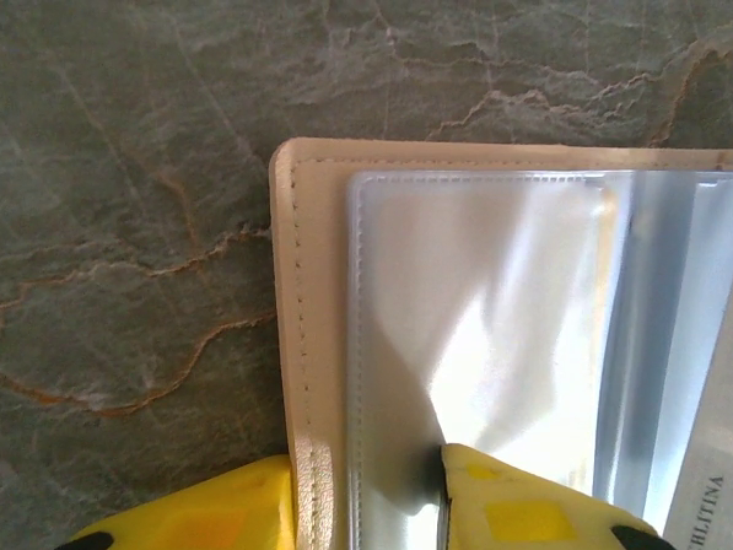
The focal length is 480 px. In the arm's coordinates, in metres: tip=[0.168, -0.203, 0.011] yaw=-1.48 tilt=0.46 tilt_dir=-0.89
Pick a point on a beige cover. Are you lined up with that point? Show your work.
Beige cover: at (302, 307)
Going straight down, the gripper lands at: (373, 474)
Error right in the picture ~ -0.013 m
Error up in the picture ~ 0.034 m
Picture right, in the arm's axes = (cos(yaw), sin(yaw)) = (cos(-1.48), sin(-1.48)) = (0.091, -0.996)
Picture up, in the arm's axes = (-sin(yaw), cos(yaw)) = (0.996, 0.091)
Move = error right * picture right + error up * picture up = -0.013 * (0.091, -0.996) + 0.034 * (0.996, 0.091) = (0.033, 0.016) m
Goal = tip + move = (0.168, -0.203) + (0.033, 0.016) = (0.201, -0.187) m
Distance to move = sqrt(0.033**2 + 0.016**2) = 0.037 m
Lined up (within 0.02 m)? 0.037 >= 0.02, so no
